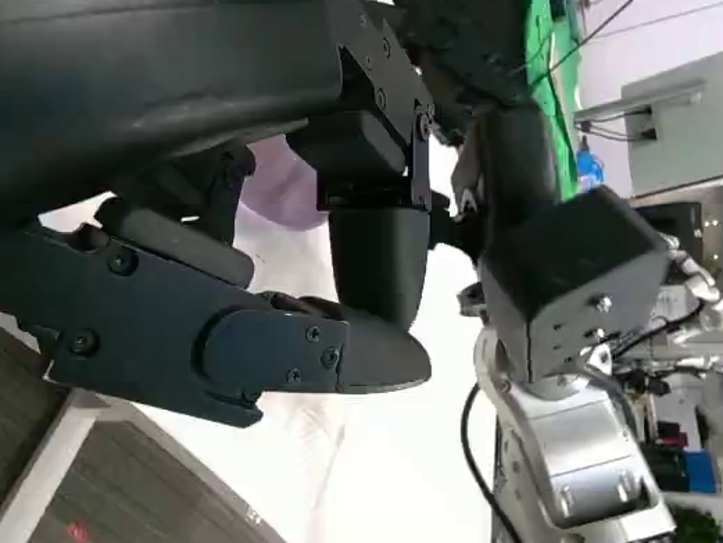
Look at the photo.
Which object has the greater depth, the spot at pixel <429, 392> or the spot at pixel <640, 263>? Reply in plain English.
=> The spot at pixel <429, 392> is farther.
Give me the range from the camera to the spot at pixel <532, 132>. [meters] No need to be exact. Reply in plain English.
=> It's roughly 0.21 m from the lens.
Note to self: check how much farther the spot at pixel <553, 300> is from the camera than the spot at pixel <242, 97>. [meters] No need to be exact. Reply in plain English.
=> That's about 0.09 m.
